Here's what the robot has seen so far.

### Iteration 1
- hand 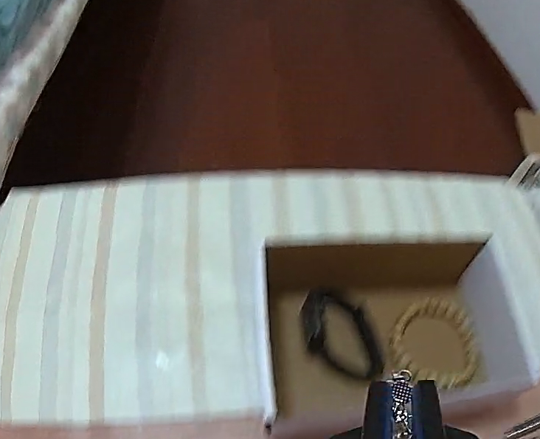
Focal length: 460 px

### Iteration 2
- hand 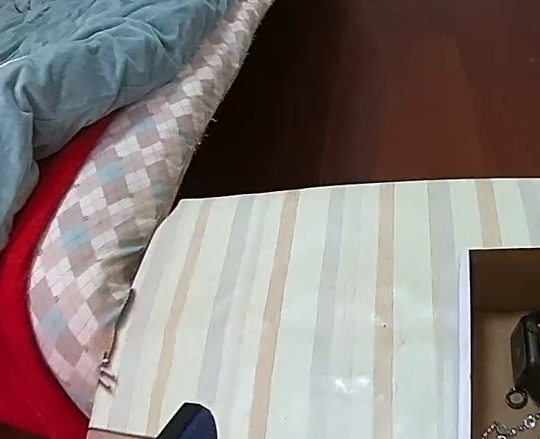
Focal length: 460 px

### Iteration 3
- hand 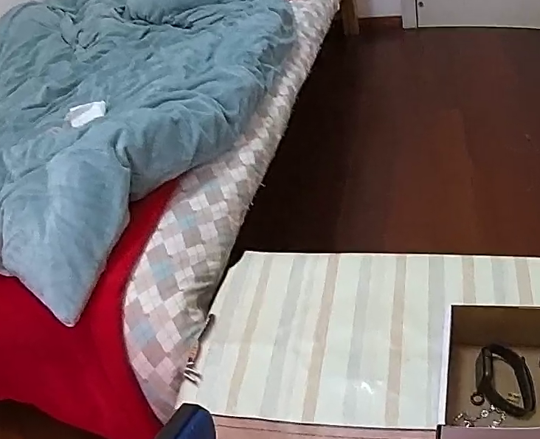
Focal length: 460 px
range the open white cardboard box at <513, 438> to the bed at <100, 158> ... 0.577 metres
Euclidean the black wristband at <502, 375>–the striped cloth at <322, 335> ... 0.200 metres
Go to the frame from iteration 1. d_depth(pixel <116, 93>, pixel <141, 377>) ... 0.880 metres
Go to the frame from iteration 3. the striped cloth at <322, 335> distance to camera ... 0.486 metres
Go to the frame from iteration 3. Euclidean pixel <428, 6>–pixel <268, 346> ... 2.203 metres
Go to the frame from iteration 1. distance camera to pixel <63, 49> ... 0.697 metres
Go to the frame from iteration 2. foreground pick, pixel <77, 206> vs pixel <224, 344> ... Pixel <224, 344>
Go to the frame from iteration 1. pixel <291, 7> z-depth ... 1.534 metres
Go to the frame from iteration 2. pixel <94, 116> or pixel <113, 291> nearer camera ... Pixel <113, 291>
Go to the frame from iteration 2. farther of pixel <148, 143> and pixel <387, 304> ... Pixel <148, 143>
